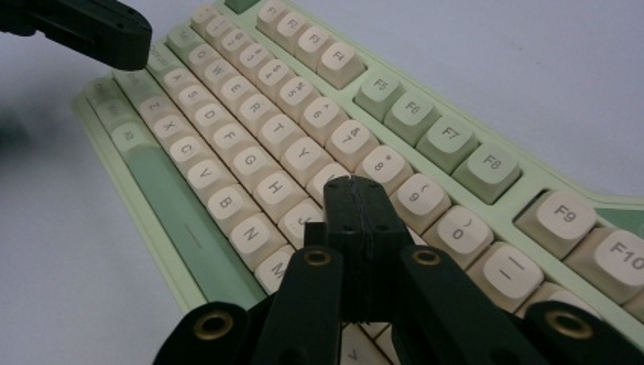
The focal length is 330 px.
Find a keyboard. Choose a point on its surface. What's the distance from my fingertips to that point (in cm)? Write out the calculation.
Where the fingertips would meet: at (347, 207), depth ≈ 11.2 cm
Keyboard: at (265, 110), depth ≈ 15.7 cm
Forward = object depth - fingertip depth = 15.7 - 11.2 = 4.5 cm
Right of the fingertips ≈ -3.5 cm
Down from the fingertips ≈ -4.3 cm
Straight-line distance = √(forward² + right² + down²) = √(4.5² + (-3.5)² + (-4.3)²) = 7.1 cm
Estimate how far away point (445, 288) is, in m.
0.061
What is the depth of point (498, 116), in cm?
17.5
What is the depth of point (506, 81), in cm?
18.7
